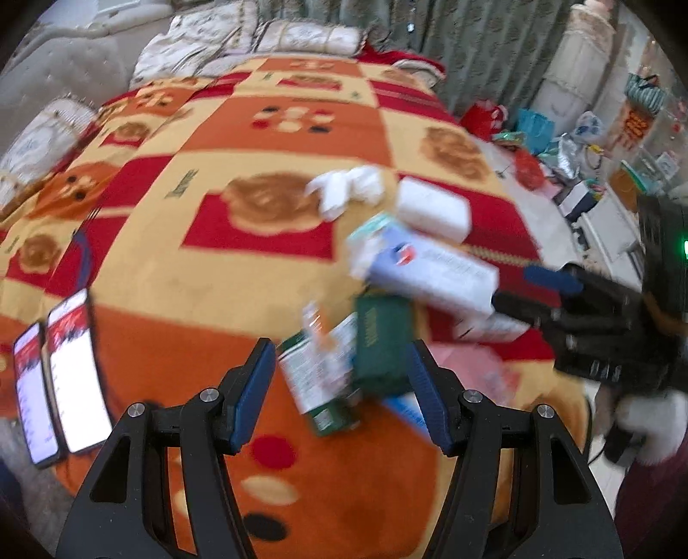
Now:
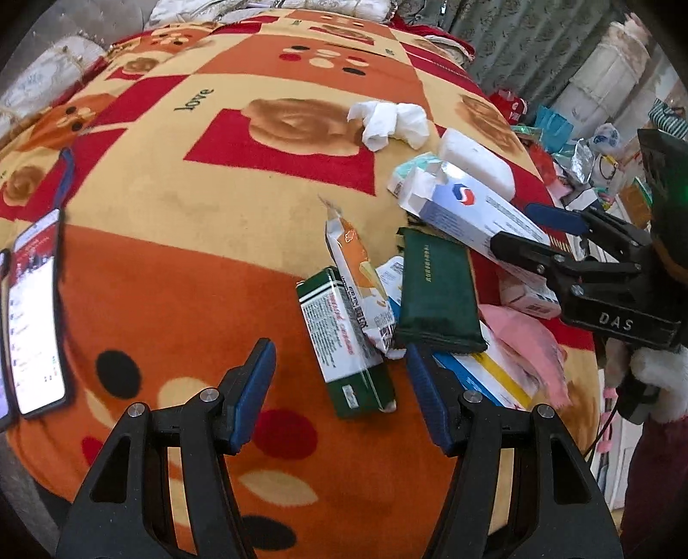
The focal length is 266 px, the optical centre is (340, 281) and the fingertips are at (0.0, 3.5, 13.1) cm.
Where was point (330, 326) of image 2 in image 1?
[304, 374]
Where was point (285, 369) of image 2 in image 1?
[272, 406]
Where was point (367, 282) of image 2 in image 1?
[329, 344]
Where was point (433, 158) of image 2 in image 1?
[384, 218]
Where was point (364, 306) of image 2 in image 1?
[327, 361]
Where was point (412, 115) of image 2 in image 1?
[365, 178]
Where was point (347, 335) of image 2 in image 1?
[313, 380]
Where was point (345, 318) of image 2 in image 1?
[315, 367]
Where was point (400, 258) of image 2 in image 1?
[356, 316]
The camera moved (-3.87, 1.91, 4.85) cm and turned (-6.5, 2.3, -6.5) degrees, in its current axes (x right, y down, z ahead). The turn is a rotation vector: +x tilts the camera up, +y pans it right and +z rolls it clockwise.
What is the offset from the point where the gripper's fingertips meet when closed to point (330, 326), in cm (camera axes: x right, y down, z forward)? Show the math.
Match in image 1: (304, 374)
Lens distortion: too large to triangulate
Estimated depth ~ 13.0 cm
Right of the camera = (x - centre x) * depth / focal length = (330 - 340) * 13.0 / 266 = -0.5 cm
Down from the camera = (y - centre y) * depth / focal length = (326 - 281) * 13.0 / 266 = 2.2 cm
Offset = (right, down, depth) - fingertips = (-0.5, 2.2, 13.0) - (0.0, 3.5, 13.1) = (-0.5, -1.3, -0.1) cm
Between the fingers? maybe
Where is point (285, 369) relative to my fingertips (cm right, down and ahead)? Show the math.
Match in image 1: (272, 406)
Lens distortion: too large to triangulate
Estimated depth ~ 13.1 cm
Right of the camera ~ -2.9 cm
Down from the camera ~ 4.6 cm
Offset = (right, down, depth) - fingertips = (-2.9, 4.6, 13.1) - (0.0, 3.5, 13.1) = (-2.9, 1.1, 0.0) cm
Between the fingers? maybe
